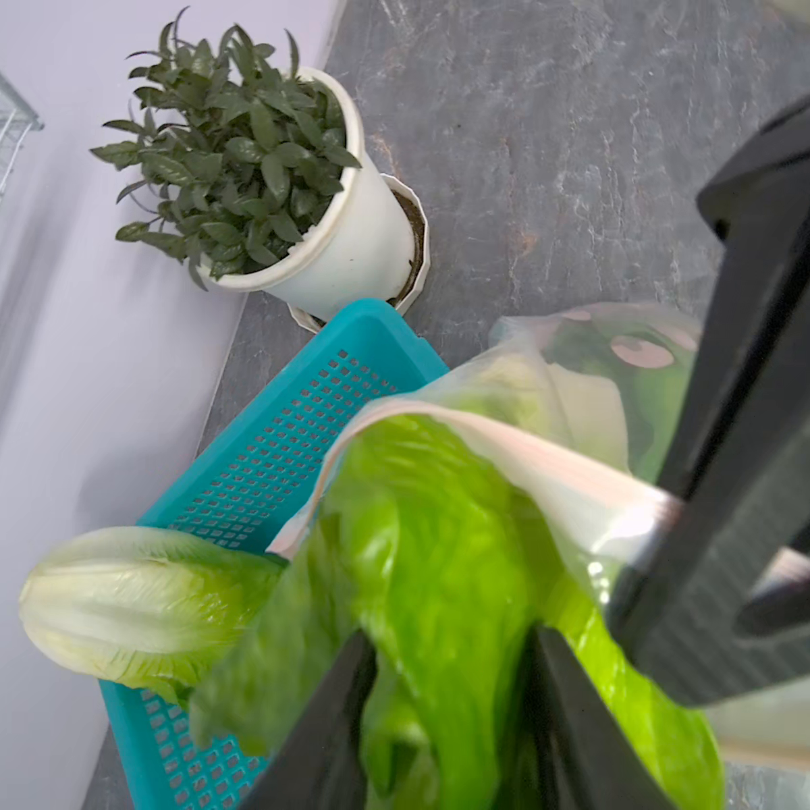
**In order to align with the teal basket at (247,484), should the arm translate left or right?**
left

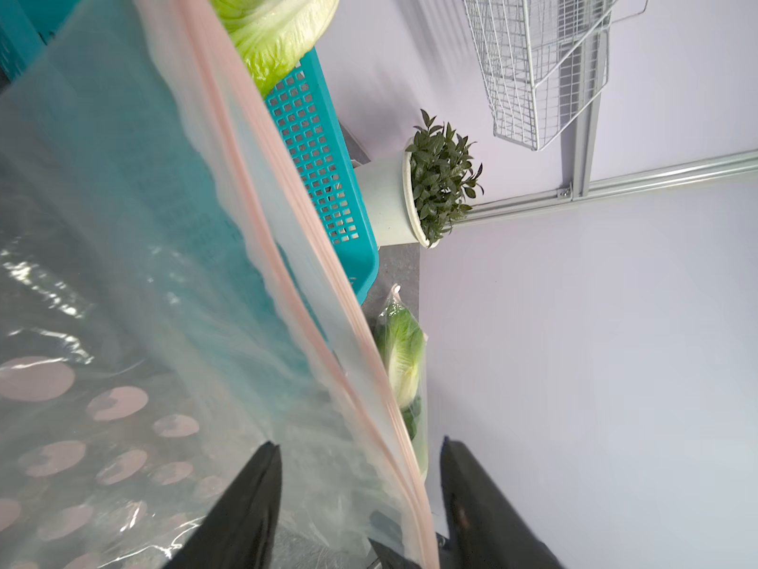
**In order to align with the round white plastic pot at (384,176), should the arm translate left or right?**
right

